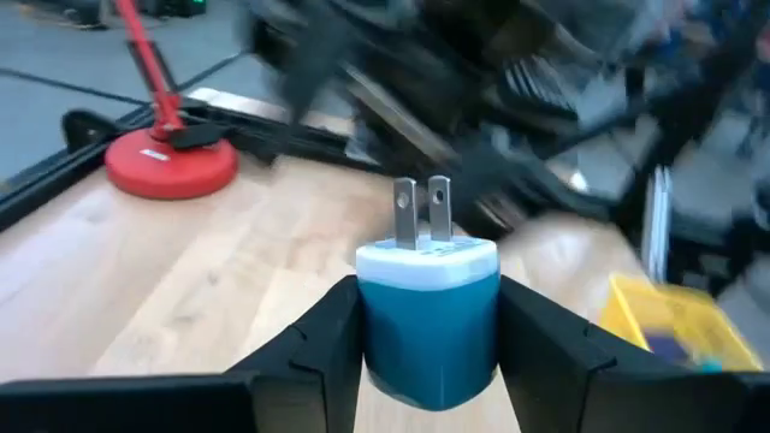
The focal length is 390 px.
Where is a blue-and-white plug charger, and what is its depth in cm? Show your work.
Position in the image: (428, 274)
Edge pixels: (362, 293), (497, 293)
Span in pixels = 497 - 362 = 135 px
Physical span ≈ 3.1 cm
Distance from the camera = focal length · physical span / span in pixels = 390 · 3.1 / 135 = 9.0 cm
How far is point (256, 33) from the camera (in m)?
0.186
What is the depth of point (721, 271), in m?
0.627
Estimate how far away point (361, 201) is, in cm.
52.0
